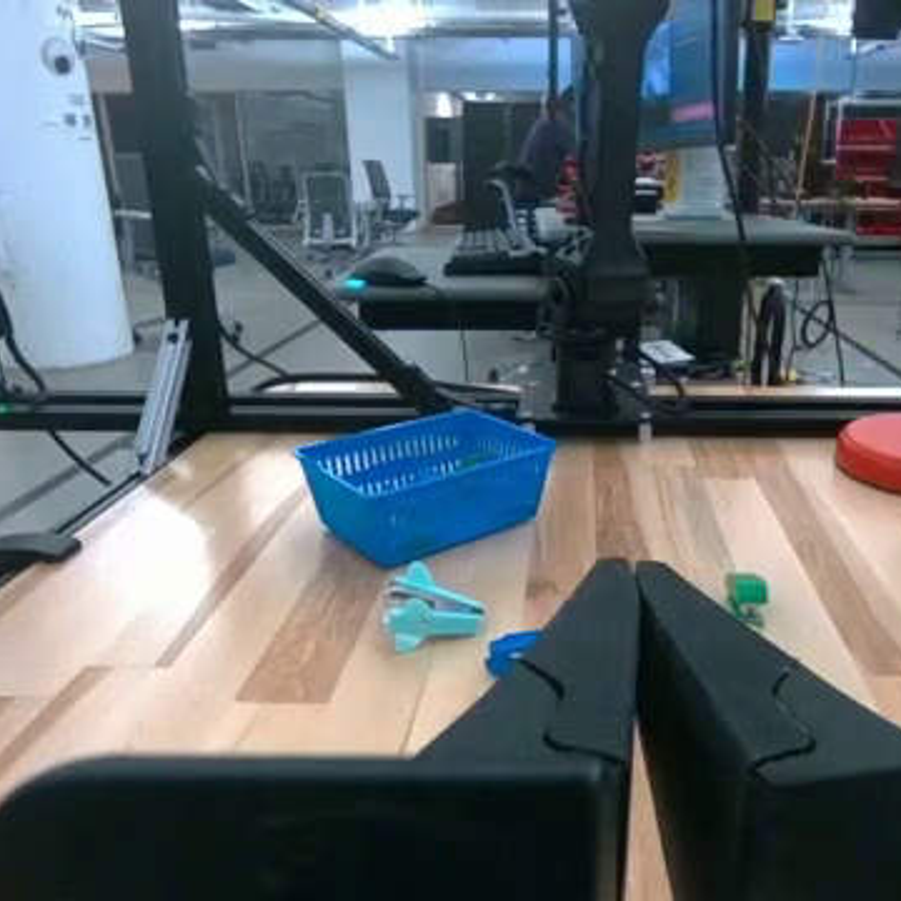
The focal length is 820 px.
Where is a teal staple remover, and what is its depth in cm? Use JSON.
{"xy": [431, 611], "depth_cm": 43.3}
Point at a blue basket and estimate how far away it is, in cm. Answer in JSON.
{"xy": [424, 484], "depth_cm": 49.9}
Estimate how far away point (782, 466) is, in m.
0.681
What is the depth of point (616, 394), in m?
0.780
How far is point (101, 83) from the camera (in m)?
3.694
